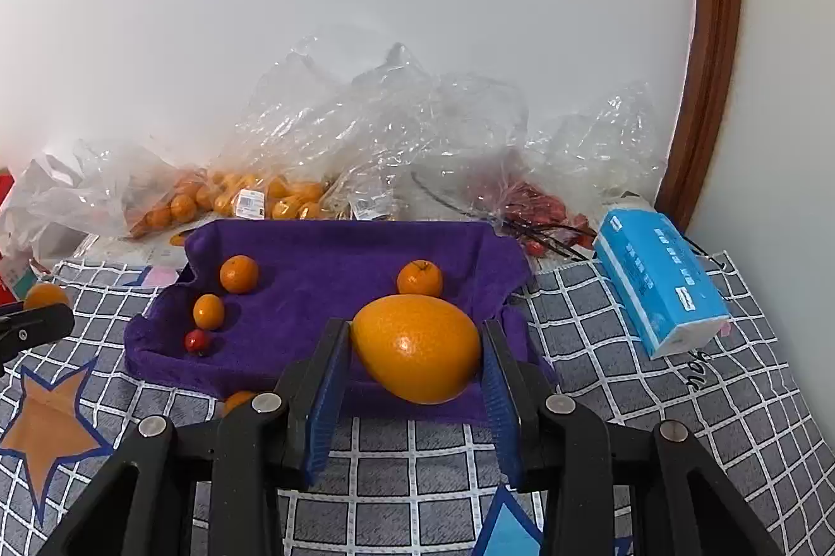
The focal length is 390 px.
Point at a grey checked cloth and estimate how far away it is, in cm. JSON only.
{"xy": [404, 492], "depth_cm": 22.7}
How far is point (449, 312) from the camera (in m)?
0.110
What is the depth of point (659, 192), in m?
0.579
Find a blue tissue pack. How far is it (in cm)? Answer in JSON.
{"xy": [678, 310], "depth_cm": 27.4}
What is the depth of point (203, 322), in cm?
32.3
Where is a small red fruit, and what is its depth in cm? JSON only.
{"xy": [197, 338], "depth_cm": 30.4}
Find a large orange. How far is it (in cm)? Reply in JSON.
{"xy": [418, 344], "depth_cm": 10.1}
